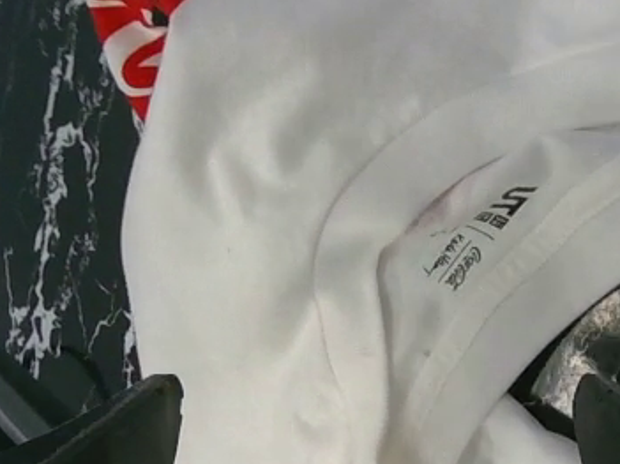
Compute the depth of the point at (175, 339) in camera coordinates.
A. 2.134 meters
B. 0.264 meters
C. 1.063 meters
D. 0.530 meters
B.
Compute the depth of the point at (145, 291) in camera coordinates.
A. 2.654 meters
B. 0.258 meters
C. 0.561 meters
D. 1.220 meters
B.
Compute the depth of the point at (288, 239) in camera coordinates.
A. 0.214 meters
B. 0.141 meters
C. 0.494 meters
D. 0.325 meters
A.
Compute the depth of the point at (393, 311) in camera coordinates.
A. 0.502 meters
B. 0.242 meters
B.
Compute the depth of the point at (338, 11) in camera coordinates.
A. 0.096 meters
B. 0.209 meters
B.
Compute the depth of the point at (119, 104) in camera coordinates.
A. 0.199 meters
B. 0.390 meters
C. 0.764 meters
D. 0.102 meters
B.
